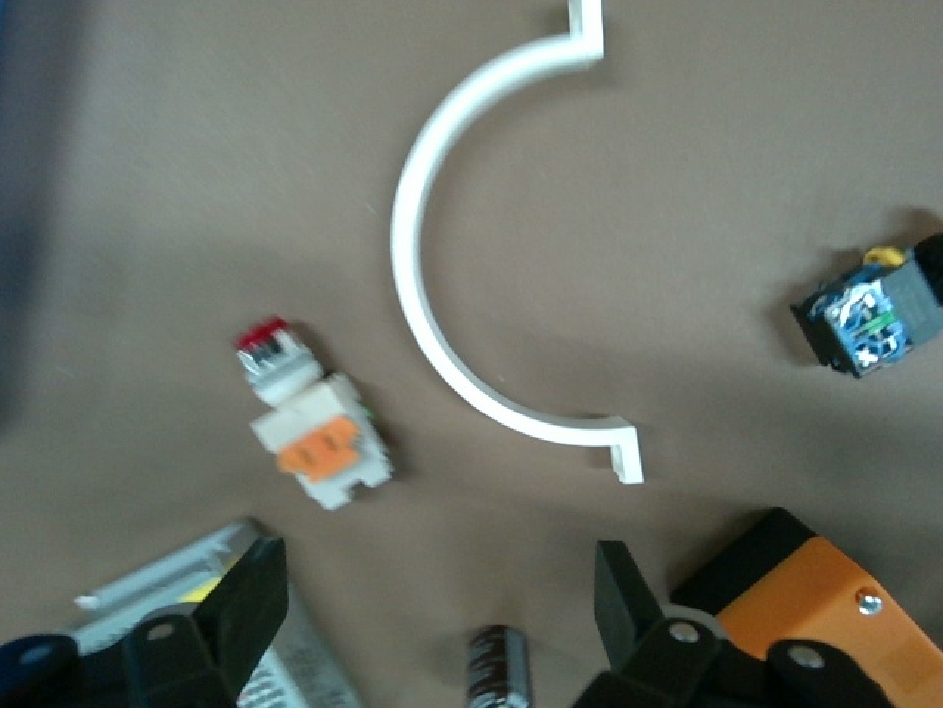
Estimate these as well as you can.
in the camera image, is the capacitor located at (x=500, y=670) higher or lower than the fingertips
lower
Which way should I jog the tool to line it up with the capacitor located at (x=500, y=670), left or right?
right
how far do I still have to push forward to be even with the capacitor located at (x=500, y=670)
7.3 centimetres
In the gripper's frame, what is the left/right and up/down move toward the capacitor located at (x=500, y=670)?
2.1 centimetres right and 7.7 centimetres down
